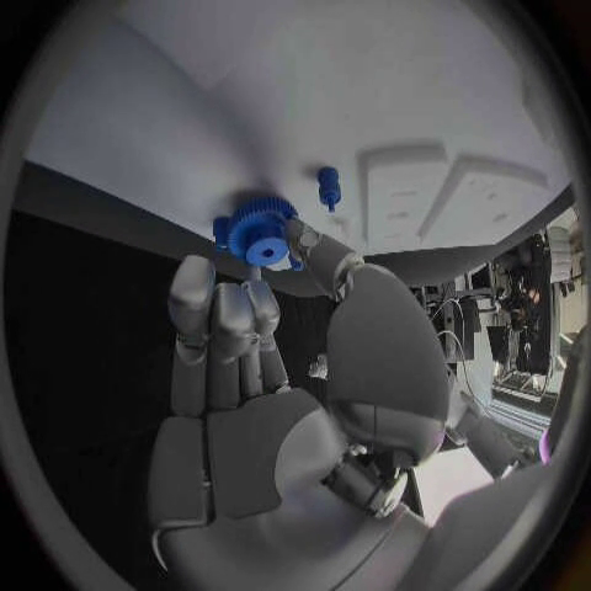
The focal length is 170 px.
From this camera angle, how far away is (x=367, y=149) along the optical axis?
0.241ft

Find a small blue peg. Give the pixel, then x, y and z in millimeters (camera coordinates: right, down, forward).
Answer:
(328,185), at (22, -52, 88)

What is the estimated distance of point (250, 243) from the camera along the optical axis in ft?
0.407

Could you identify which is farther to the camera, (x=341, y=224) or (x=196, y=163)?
(x=341, y=224)

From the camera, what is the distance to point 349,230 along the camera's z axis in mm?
166

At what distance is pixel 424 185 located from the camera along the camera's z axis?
0.261ft

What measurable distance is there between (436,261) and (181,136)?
15.54 inches

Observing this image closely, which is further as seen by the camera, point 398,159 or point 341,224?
point 341,224

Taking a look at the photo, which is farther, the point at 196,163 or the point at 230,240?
the point at 230,240

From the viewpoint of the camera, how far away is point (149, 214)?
0.376 feet

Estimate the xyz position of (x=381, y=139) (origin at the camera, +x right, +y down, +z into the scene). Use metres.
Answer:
(0.048, -0.066, 0.066)

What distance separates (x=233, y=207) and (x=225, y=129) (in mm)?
63

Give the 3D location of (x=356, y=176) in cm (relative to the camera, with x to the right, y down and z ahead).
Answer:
(4.3, -6.2, 9.4)

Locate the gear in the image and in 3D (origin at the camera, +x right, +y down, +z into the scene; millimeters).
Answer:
(260, 229), at (-23, -39, 120)

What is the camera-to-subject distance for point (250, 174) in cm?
9.3

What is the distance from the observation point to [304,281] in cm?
43.3

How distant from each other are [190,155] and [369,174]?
10.4 cm

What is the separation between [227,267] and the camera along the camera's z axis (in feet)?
0.943

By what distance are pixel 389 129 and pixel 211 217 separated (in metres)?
0.143
